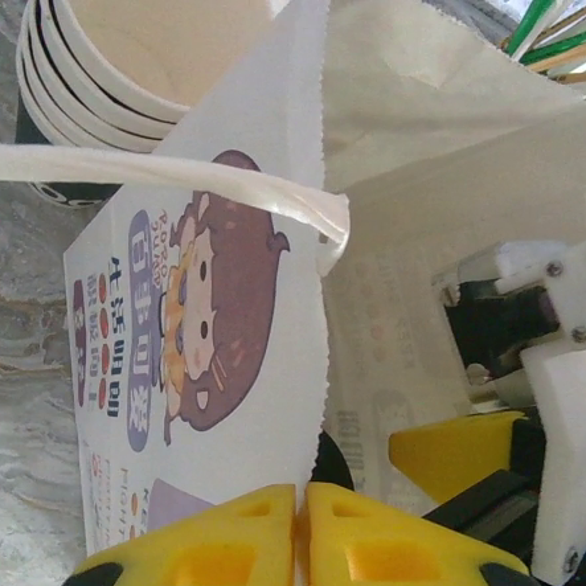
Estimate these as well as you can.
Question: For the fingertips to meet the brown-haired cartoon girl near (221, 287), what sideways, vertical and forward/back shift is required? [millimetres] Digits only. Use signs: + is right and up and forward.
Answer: -21, 20, 57

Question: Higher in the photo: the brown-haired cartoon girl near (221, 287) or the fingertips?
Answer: the brown-haired cartoon girl near (221, 287)

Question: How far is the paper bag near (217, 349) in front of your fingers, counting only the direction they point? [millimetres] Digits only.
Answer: 50

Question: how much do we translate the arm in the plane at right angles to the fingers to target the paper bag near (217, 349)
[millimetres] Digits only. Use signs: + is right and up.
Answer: -22, 6

